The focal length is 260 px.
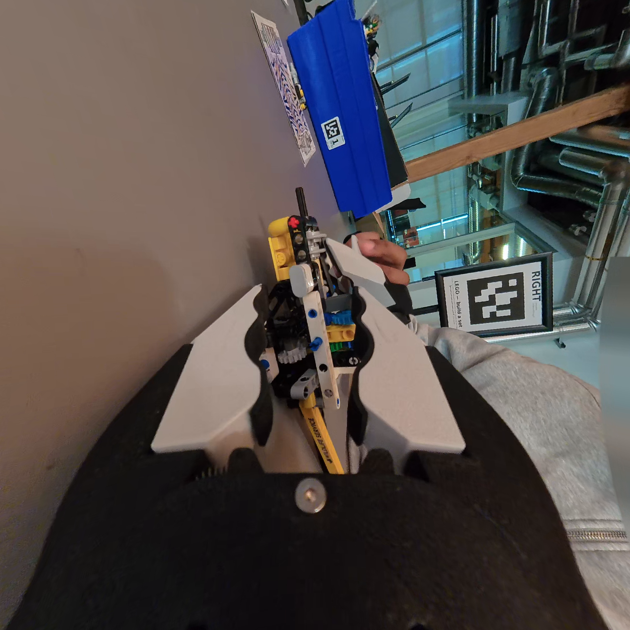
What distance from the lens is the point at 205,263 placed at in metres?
0.131

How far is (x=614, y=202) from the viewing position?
2122 mm

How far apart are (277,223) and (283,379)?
9.1 cm

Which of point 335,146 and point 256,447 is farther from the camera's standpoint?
point 335,146

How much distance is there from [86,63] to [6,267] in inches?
3.25

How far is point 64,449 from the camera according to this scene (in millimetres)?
67

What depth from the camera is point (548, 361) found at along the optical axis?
2.628 m

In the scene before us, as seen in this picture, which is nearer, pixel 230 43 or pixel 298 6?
pixel 230 43

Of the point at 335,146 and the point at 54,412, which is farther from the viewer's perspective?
the point at 335,146

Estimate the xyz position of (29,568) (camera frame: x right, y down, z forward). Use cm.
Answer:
(-6.2, 5.5, 5.8)

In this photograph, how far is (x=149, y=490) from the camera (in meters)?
0.054

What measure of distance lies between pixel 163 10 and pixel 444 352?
0.478m

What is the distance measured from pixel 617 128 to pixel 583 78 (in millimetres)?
1541

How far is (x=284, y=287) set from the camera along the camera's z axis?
0.152m

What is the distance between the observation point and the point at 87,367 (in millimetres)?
75

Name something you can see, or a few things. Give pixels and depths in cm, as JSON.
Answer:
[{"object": "blue bin", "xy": [341, 112], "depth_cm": 42.5}, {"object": "grey table", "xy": [119, 170], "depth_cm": 9.7}, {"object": "patterned sheet", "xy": [286, 88], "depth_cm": 33.2}, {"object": "lego model", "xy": [306, 324], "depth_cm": 15.4}]

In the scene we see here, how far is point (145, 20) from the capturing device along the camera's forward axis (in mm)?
124

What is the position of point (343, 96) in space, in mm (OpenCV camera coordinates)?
(44, -339, 411)
